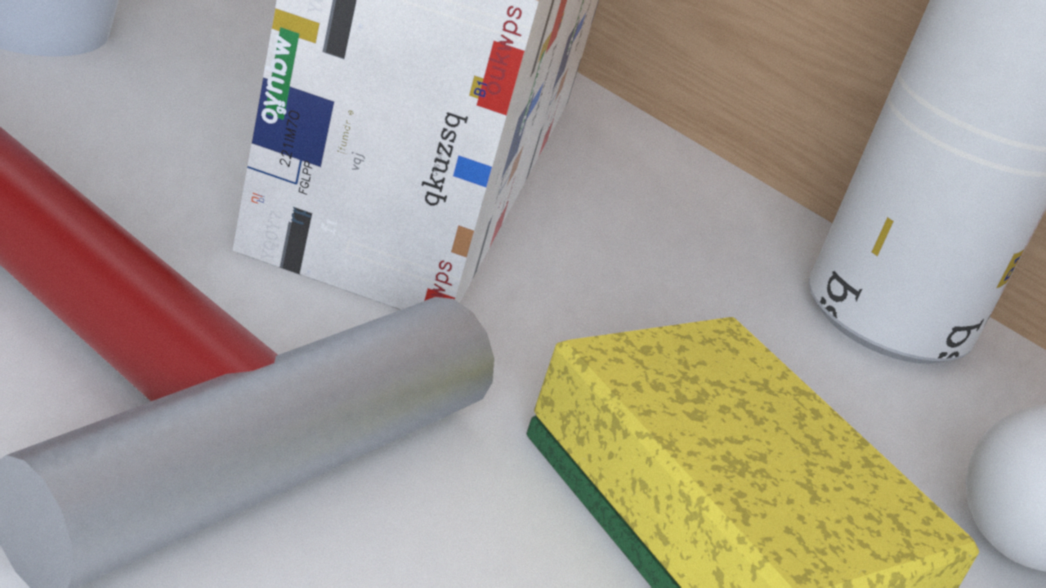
The camera sees the point at <346, 149> at a depth of 33.6 centimeters.
Of the point at <369, 424> and the point at <932, 442>, the one nearer the lens is the point at <369, 424>.
The camera is separated from the point at <558, 30> by 37.5 centimeters.
